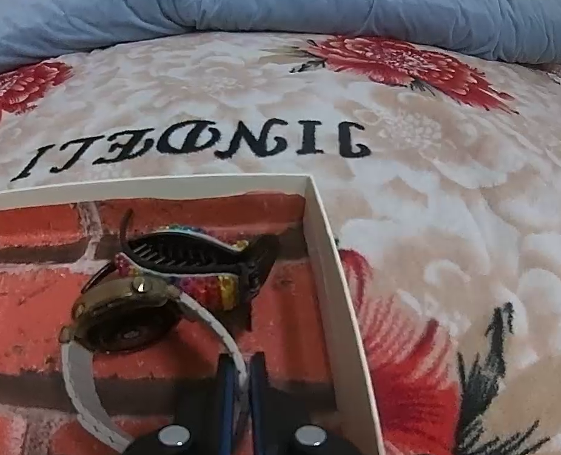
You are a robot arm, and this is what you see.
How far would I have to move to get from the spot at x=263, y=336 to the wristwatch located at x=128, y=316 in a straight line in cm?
approximately 5.7 cm
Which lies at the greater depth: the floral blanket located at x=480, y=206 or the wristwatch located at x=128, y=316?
the floral blanket
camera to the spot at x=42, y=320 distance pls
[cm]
approximately 14.4 cm
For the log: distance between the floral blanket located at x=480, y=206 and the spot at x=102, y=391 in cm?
approximately 23.9 cm
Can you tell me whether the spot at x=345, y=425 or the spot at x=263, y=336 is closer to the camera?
the spot at x=345, y=425
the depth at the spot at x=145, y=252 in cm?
approximately 15.3 cm
